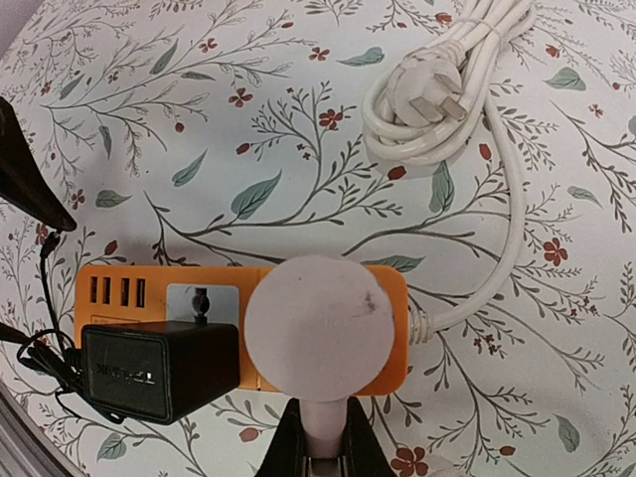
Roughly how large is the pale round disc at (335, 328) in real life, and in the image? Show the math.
Physical size ≈ 3.4 cm
Opposite edges: (244, 328), (394, 328)
Size in pixels = 394 - 244 = 150 px
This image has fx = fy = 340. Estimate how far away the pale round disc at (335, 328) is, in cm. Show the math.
Depth = focal length * physical size / size in pixels = 340 * 3.4 / 150 = 7.7 cm
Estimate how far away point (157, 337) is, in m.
0.079
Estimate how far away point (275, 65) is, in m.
0.189
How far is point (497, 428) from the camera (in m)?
0.126
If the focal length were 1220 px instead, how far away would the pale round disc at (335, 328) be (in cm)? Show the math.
Depth = focal length * physical size / size in pixels = 1220 * 3.4 / 150 = 27.7 cm
